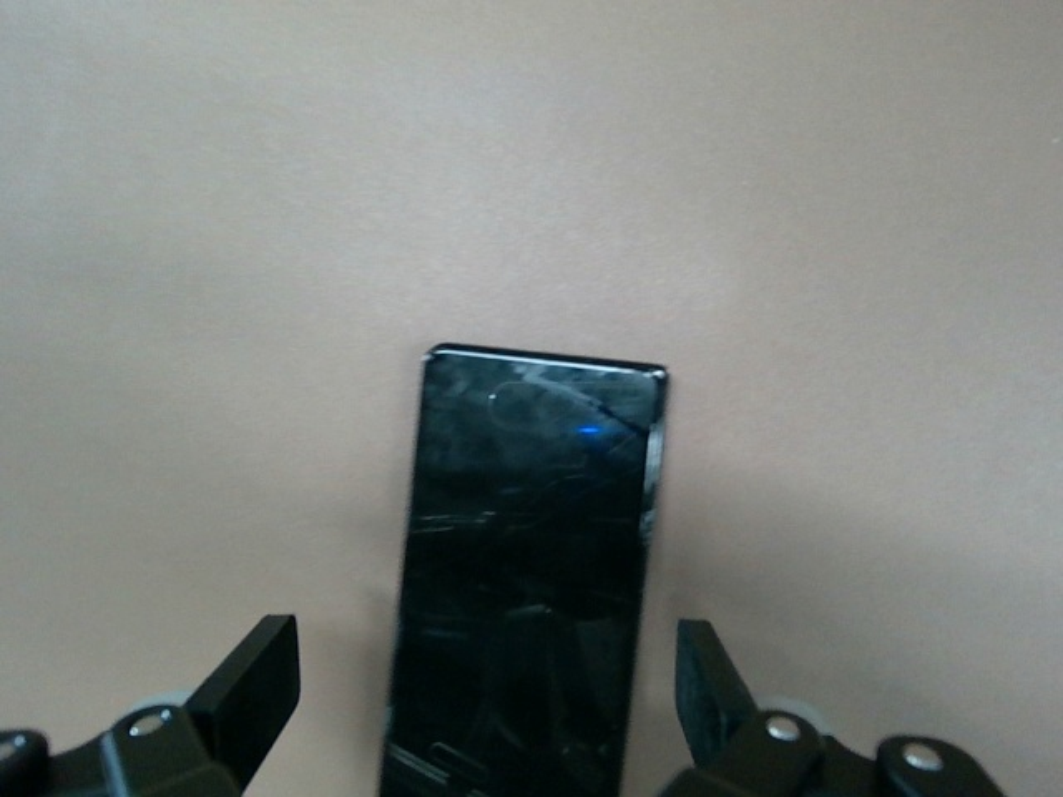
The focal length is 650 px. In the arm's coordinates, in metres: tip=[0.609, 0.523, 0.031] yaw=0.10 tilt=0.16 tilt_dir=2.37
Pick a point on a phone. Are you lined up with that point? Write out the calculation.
Phone: at (537, 464)
Going straight down, the gripper lands at: (507, 604)
Offset right in the image ≈ 0.010 m
Offset up in the image ≈ 0.041 m
Image right, in the arm's axes = (cos(yaw), sin(yaw)) = (cos(0.10), sin(0.10)) = (0.995, 0.100)
Image up, in the arm's axes = (-sin(yaw), cos(yaw)) = (-0.100, 0.995)
Move = offset right × image right + offset up × image up = 0.010 × (0.995, 0.100) + 0.041 × (-0.100, 0.995) = (0.006, 0.042) m
Goal = tip + move = (0.609, 0.523) + (0.006, 0.042) = (0.615, 0.565) m
Length of the move = √(0.006² + 0.042²) = 0.042 m
Lined up (within 0.02 m)? 0.042 ≥ 0.02, so no
